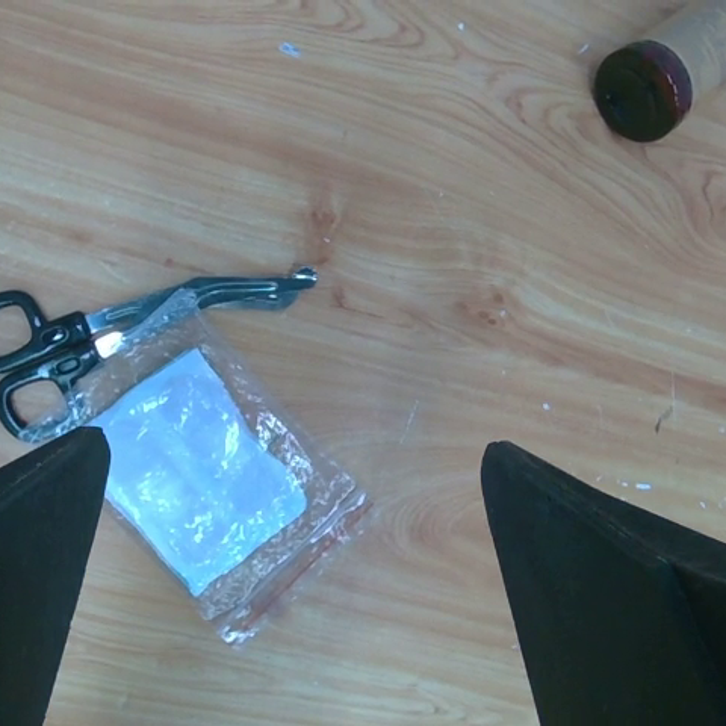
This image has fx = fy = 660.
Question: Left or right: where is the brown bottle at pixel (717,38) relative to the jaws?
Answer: Right.

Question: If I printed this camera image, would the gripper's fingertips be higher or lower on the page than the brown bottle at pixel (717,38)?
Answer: Lower.

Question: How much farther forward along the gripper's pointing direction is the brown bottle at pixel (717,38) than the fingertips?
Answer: 21.1 cm.

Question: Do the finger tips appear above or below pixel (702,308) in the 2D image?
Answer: Below.

